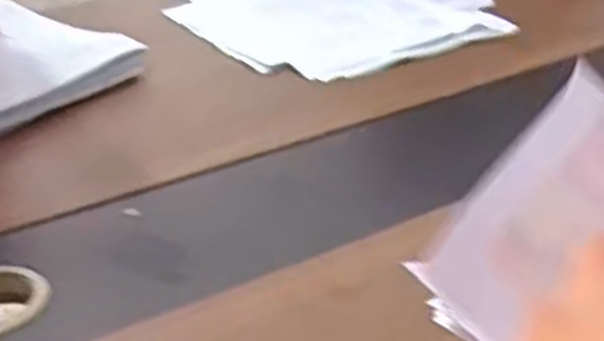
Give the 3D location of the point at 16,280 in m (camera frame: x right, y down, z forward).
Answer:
(-0.182, 0.069, 0.636)

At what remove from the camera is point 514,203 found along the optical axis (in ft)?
1.58

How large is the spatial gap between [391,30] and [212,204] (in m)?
0.35

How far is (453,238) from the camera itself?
489 millimetres

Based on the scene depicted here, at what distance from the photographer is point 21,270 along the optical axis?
2.096 feet

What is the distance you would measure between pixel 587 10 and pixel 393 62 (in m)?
0.36

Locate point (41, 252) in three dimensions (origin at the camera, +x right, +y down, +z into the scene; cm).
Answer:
(-17.3, 5.4, 66.0)

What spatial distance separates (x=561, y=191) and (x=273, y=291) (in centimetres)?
20.5

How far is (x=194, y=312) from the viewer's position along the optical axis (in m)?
0.60

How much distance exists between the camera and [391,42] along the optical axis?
94.8 centimetres

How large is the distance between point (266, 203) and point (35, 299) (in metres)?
0.19

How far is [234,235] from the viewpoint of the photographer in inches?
28.08

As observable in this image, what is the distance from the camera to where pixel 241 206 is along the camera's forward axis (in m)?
0.72

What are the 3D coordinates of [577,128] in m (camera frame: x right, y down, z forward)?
(0.143, -0.022, 0.484)

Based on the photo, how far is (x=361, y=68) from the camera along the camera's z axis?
913 millimetres

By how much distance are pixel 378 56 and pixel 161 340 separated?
0.44 metres

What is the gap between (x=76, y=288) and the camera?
657 millimetres
